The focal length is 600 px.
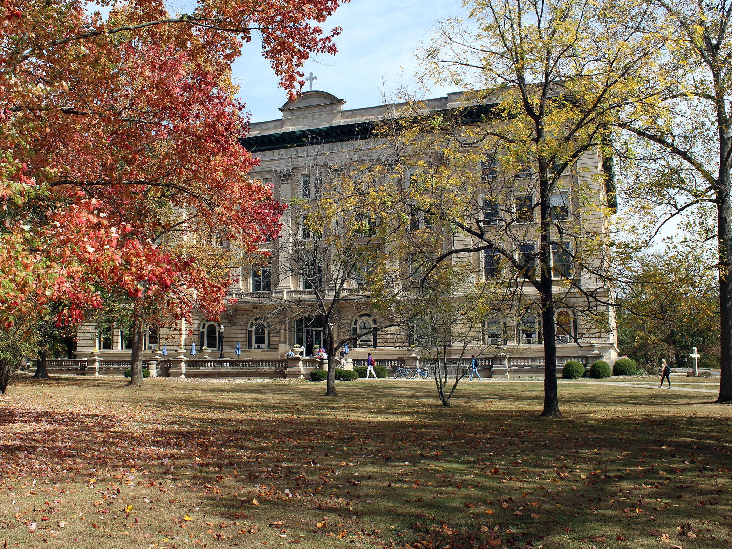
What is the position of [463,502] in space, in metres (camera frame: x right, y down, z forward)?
(1.10, 2.57, 6.86)

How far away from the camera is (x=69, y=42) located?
31.6 feet

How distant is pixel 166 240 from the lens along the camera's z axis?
31.8 meters

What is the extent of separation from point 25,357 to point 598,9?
22.4 meters

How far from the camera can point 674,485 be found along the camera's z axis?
26.1 feet

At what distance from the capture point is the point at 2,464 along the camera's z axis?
8.17m

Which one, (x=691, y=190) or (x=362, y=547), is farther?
(x=691, y=190)

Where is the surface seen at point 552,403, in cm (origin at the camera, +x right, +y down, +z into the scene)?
(505, 351, 1666)

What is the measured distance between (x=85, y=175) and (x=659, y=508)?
11265mm

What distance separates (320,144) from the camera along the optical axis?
3951cm

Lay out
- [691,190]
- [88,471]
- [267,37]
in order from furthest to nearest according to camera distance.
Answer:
[691,190]
[267,37]
[88,471]

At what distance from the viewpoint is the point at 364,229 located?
54.0 ft

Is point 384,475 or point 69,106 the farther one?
point 69,106

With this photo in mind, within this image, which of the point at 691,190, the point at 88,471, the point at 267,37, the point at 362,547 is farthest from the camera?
the point at 691,190

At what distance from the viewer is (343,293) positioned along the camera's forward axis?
4559cm

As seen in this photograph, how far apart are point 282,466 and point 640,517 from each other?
469 centimetres

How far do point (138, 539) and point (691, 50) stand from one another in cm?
1803

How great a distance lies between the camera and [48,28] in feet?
30.0

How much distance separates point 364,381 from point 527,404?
14301mm

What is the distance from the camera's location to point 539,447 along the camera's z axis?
36.6ft

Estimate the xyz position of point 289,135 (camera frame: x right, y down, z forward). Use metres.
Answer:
(-6.06, -10.99, 47.68)

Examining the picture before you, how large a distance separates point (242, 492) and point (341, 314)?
1557 inches

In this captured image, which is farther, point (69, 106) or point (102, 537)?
point (69, 106)
